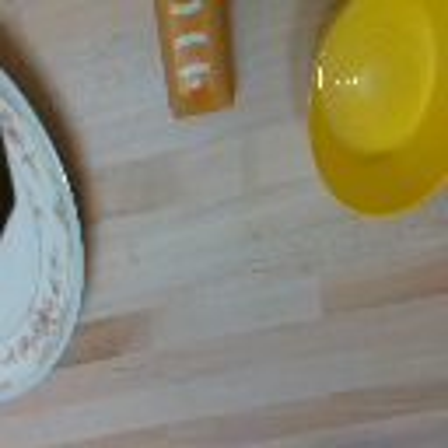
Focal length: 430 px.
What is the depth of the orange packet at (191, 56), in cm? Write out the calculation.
Physical size ≈ 4.3 cm
Opposite edges: (167, 59), (230, 52)
Apparent size = √((230 − 167)² + (59 − 52)²) = 63 px
Depth = focal length × physical size ÷ apparent size = 430 × 4.3 ÷ 63 = 29.3 cm
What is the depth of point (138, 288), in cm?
37.5
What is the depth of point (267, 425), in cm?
41.7
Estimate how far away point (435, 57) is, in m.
0.32
